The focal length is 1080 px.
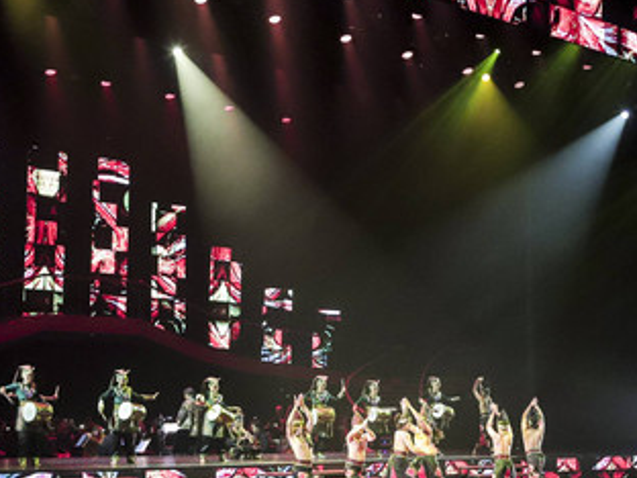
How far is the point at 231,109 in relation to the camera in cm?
1870

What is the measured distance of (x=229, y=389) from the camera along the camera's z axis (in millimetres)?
19753

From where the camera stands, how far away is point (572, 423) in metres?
19.5

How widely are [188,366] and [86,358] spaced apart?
1818 mm

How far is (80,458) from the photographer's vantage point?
53.2ft

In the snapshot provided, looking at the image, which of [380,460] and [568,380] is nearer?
[380,460]

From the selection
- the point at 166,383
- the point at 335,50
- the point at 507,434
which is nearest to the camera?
the point at 507,434

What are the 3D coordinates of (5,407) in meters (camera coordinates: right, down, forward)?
(-4.98, 2.70, 18.02)

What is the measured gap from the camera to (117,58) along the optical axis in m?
17.1

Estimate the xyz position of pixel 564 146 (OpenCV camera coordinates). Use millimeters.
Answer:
(4474, -1703, 19438)

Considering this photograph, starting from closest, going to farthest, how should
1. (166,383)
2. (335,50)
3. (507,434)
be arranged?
(507,434) → (335,50) → (166,383)

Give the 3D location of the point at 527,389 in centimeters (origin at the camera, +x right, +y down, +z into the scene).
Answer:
(391, 282, 1997)

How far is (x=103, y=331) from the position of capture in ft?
60.8

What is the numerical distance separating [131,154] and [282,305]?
3830 millimetres

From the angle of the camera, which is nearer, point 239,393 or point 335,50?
point 335,50

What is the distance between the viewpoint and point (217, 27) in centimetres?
1543

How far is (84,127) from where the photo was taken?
1822 cm

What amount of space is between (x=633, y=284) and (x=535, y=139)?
320 centimetres

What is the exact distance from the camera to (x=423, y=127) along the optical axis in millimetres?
19286

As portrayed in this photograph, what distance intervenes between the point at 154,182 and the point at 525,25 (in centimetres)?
834

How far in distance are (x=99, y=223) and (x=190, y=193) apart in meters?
1.64

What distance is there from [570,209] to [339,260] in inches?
173

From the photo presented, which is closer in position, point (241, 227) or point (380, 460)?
point (380, 460)
